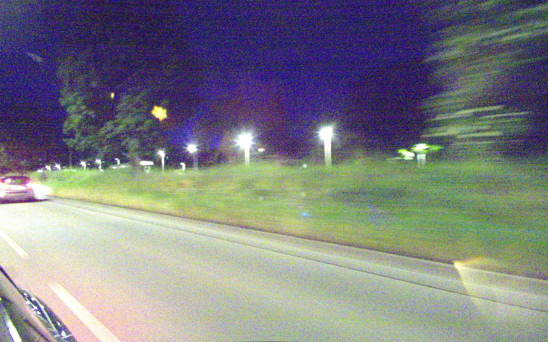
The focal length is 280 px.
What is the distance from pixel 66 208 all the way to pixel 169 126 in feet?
20.6

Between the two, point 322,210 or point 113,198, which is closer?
point 322,210

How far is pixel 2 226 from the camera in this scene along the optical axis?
8.62 metres

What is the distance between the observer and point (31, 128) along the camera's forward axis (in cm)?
3864

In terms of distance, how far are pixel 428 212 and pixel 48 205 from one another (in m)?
17.2

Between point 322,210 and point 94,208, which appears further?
point 94,208

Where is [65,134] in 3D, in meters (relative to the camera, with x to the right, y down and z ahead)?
(-14.02, -2.37, 19.55)

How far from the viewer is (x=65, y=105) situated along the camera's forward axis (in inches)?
687

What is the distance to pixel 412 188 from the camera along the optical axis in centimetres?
658

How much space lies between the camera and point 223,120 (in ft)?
109

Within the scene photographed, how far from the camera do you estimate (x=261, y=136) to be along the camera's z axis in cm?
3974

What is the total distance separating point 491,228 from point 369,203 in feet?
7.95

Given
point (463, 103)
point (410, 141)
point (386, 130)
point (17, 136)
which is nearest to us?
point (463, 103)

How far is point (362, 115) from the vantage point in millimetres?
25967

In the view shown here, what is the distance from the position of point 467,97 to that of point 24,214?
1528 centimetres

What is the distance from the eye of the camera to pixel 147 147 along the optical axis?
52.0ft

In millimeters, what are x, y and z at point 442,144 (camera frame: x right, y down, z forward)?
(14820, -2115, 24417)

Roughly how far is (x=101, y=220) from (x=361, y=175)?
27.4ft

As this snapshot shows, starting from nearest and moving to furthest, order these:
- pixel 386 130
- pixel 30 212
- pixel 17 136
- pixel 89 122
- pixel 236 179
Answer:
pixel 236 179 → pixel 30 212 → pixel 89 122 → pixel 386 130 → pixel 17 136

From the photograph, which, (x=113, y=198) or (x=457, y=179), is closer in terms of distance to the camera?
(x=457, y=179)

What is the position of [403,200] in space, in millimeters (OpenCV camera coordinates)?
(2845, 624, 6044)

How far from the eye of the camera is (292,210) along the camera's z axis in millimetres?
6960

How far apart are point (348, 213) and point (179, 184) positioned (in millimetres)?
9137
